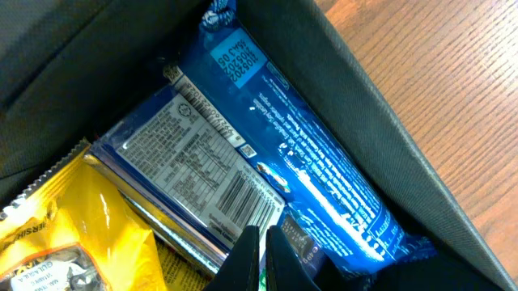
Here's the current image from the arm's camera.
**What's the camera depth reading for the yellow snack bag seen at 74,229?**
9.6cm

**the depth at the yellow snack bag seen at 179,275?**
12.7cm

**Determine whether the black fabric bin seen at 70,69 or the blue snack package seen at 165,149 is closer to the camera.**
The black fabric bin

